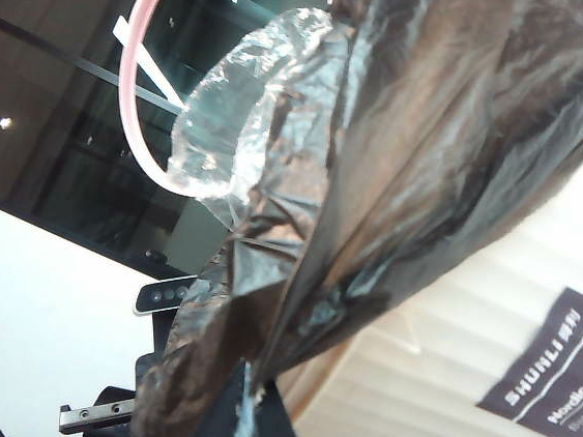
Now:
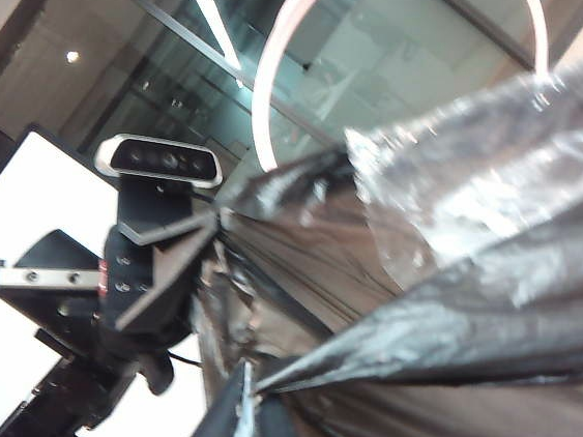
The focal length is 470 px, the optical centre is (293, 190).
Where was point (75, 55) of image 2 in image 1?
[7, 121]
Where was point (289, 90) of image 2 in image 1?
hidden
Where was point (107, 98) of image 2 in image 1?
[49, 159]
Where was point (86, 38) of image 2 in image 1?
[17, 103]
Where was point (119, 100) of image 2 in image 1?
[62, 159]
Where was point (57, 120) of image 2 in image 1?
[1, 190]
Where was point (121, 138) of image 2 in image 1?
moved
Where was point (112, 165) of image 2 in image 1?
moved
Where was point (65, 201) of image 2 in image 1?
out of view
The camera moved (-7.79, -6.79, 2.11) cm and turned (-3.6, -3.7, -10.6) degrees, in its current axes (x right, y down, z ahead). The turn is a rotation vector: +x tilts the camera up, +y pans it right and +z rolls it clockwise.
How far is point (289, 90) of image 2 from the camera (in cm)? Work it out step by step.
Match in image 1: hidden, so can't triangulate
Depth by eye ≈ 283.6 cm
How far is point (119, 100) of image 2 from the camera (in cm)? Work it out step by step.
Match in image 1: (62, 159)
Lens distortion: small
Corrected for the turn = (62, 159) rotated by (3.6, 3.7, 10.6) degrees = (109, 92)
Parallax in x = 109 − 119 = -10 px
Pixels from centre = 109 − 293 = -184 px
Depth = (focal length × move right − pixels from centre × move ahead) / parallax = (470 × (-7.79) − (-184) × 2.11) / (-10) = (-3661.3 − (-388.24)) / (-10) = -3273.06 / (-10) = 327.3 cm
